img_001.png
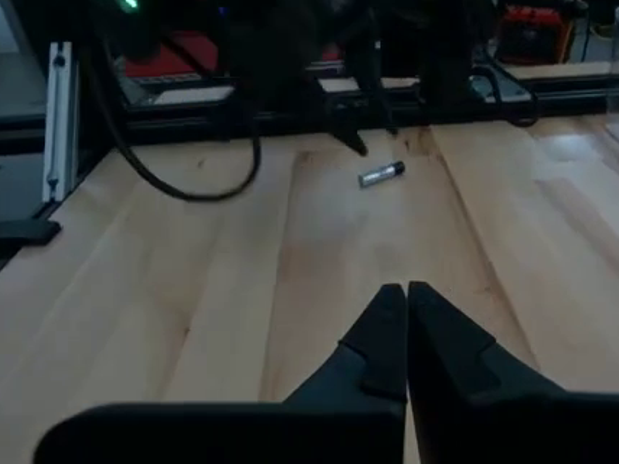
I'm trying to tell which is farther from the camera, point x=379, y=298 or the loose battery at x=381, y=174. The loose battery at x=381, y=174.
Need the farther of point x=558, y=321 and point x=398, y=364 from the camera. Point x=558, y=321.
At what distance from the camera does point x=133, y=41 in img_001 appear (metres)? 0.287m.
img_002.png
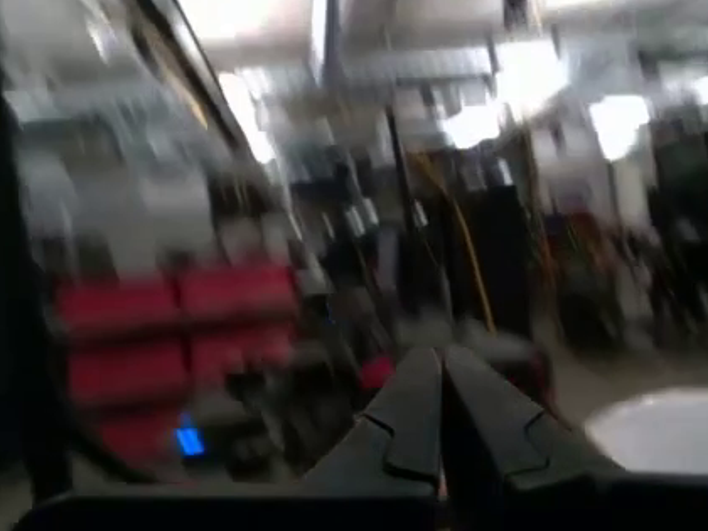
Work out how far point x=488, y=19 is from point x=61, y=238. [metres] 3.565m.
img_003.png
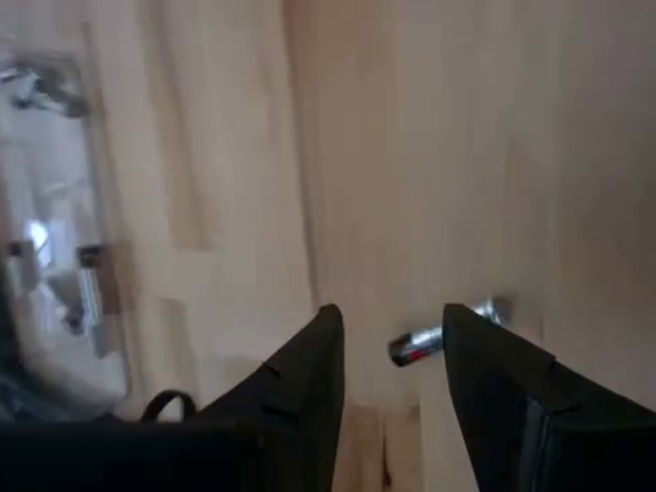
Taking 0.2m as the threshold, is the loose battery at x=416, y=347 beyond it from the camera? Nope.
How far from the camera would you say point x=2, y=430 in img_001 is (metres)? 0.233m.
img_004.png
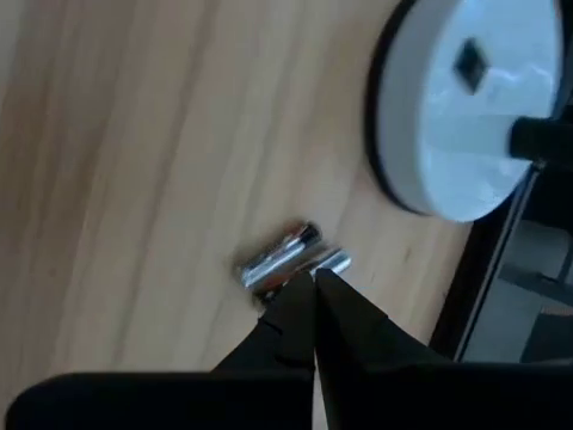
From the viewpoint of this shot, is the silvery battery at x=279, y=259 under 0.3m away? Yep.
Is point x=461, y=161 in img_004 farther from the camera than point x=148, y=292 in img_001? Nope.
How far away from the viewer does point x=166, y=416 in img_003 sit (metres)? 0.276m.
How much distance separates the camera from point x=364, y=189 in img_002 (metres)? 4.383m.
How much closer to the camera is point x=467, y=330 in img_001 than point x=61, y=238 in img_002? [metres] 3.804m.
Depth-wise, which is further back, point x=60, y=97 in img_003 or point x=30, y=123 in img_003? Point x=30, y=123 in img_003.
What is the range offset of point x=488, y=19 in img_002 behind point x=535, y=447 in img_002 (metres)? 4.226m.
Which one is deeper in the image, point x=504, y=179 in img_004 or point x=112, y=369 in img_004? Point x=504, y=179 in img_004.
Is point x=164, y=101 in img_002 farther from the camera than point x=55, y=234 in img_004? Yep.
